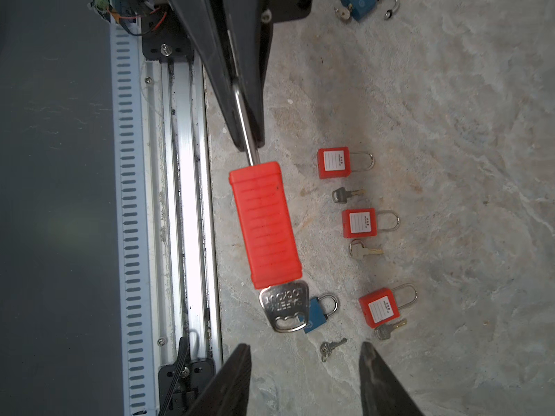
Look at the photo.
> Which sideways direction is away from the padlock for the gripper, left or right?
right
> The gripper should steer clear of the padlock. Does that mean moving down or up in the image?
down
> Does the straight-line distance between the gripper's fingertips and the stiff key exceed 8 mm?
yes
